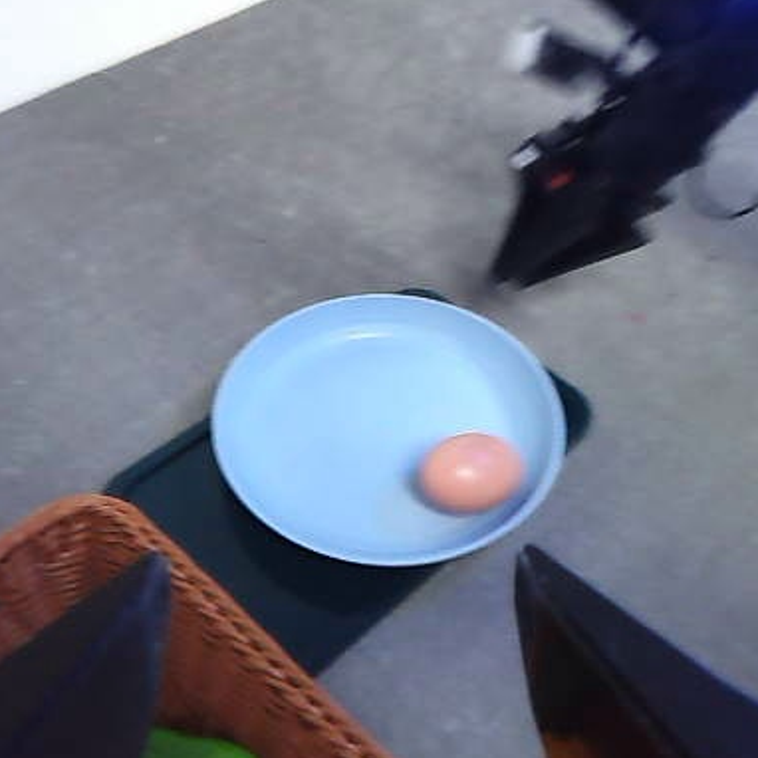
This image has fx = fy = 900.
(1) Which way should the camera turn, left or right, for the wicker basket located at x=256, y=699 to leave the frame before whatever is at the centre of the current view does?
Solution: Right
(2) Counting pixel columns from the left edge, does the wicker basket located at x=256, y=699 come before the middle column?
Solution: Yes
